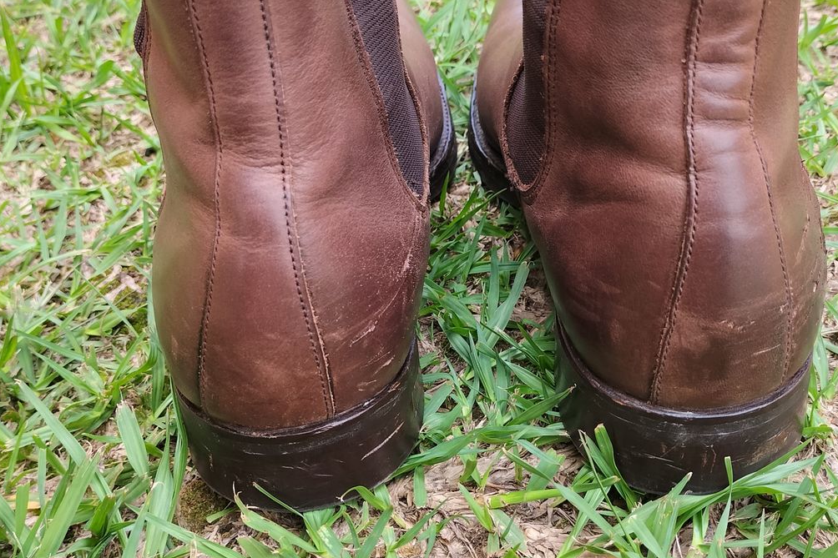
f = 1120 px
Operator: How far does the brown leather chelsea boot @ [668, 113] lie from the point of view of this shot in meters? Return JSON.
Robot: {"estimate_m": 0.297}
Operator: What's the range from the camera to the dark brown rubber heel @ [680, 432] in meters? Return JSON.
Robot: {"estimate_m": 0.321}
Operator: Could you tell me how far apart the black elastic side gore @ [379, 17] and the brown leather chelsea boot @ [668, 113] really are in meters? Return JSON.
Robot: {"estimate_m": 0.094}
